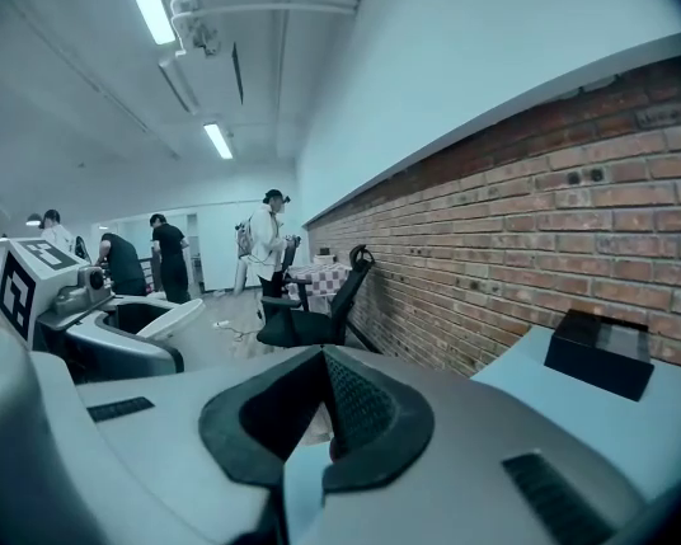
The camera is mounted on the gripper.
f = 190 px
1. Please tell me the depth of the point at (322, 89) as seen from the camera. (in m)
The estimated depth of the point at (322, 89) from the camera is 1.573m.
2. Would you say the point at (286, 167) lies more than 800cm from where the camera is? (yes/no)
No
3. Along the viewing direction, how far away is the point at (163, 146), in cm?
The distance between the lens and the point at (163, 146) is 258.5cm.
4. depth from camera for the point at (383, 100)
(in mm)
The depth of the point at (383, 100) is 794mm.
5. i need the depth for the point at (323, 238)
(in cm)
Looking through the camera, the point at (323, 238) is about 299.4cm away.
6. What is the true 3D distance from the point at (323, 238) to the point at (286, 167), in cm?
The Euclidean distance from the point at (323, 238) to the point at (286, 167) measures 236.4cm.
